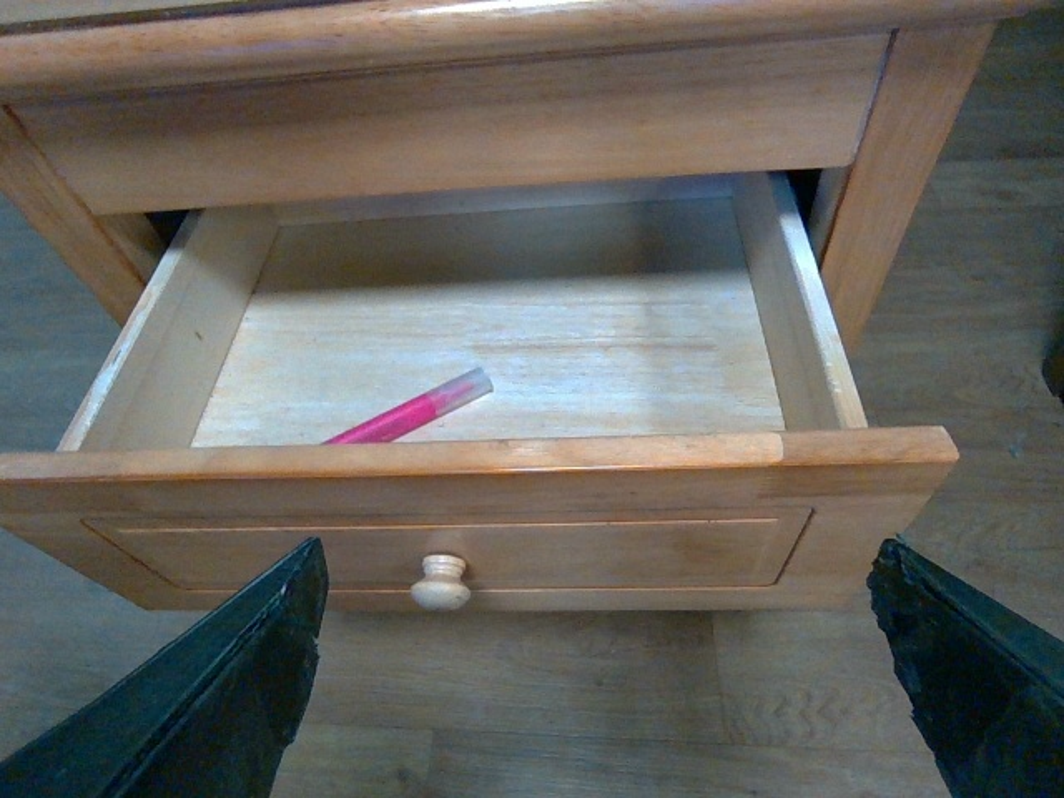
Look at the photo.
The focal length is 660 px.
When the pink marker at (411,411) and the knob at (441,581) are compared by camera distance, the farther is the pink marker.
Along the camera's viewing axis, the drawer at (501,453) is 9 inches out.
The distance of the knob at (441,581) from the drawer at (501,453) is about 3 inches.
